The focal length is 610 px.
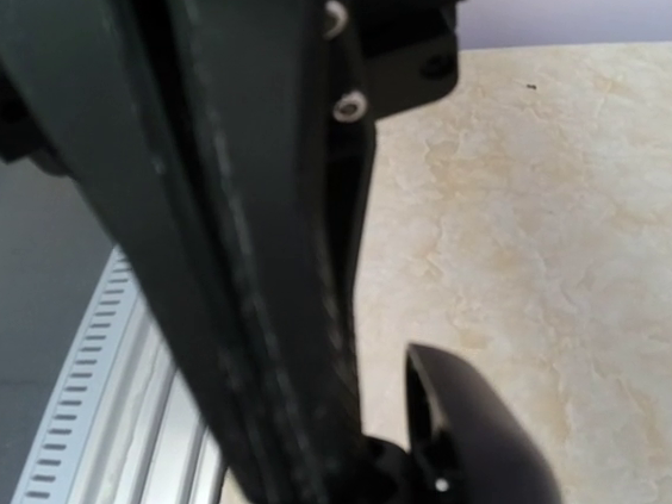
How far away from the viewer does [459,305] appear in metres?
0.385

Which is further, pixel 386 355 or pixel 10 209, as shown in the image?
pixel 10 209

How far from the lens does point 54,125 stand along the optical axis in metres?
0.067

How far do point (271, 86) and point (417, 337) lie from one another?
319mm

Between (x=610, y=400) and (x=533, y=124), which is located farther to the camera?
(x=533, y=124)

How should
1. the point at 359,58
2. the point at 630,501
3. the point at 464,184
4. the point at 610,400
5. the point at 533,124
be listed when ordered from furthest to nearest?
the point at 533,124 > the point at 464,184 > the point at 610,400 > the point at 630,501 > the point at 359,58

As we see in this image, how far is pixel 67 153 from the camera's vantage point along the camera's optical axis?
0.067 metres

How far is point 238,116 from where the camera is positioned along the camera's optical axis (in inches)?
2.58

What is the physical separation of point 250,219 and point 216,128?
0.036 feet

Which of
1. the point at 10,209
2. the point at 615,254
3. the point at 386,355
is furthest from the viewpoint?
the point at 10,209

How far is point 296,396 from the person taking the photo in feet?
0.215

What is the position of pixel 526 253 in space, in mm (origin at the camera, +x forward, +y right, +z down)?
(407, 131, 1)

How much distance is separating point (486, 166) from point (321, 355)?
17.43 inches

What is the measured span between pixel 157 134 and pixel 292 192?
0.017m

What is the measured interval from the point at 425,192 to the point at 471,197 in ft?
0.117

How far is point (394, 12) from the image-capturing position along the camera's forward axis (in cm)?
11.0

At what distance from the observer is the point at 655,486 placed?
277 mm

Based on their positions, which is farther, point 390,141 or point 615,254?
point 390,141

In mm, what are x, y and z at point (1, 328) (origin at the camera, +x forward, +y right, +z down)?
(433, -259, 59)

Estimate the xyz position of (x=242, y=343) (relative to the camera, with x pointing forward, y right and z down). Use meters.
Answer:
(0.066, -0.010, 0.010)

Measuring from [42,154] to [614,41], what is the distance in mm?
697

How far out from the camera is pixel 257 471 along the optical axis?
65 mm

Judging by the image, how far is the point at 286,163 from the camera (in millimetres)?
65
